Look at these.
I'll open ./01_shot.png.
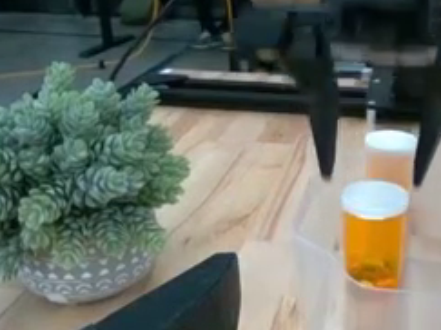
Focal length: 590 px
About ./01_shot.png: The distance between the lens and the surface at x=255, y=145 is 688 millimetres.
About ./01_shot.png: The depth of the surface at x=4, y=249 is 377 millimetres.
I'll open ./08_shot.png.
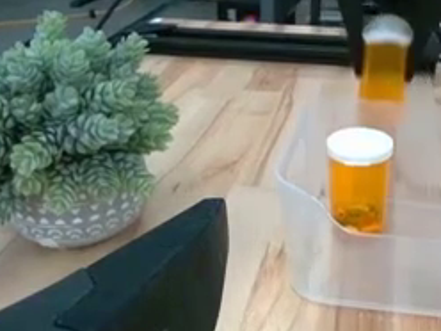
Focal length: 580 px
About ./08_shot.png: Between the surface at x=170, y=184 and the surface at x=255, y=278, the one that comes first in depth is the surface at x=255, y=278.
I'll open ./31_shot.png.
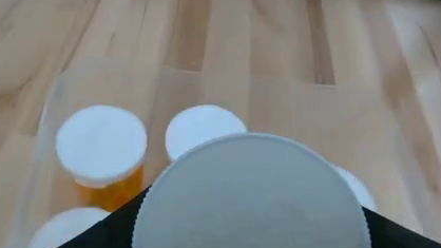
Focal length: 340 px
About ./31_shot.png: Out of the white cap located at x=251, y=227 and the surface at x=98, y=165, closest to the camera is the white cap located at x=251, y=227.
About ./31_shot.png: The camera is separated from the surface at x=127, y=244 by 65 millimetres.
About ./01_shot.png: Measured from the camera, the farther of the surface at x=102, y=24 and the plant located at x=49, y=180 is the surface at x=102, y=24.
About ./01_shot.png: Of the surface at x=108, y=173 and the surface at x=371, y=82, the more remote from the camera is the surface at x=371, y=82.
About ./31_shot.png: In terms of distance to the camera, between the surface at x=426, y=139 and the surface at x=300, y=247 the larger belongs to the surface at x=426, y=139.
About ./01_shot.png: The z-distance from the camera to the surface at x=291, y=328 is 378 millimetres.
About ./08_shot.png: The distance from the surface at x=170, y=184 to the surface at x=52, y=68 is 164 millimetres.
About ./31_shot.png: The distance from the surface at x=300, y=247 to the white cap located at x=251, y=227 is 10 millimetres.
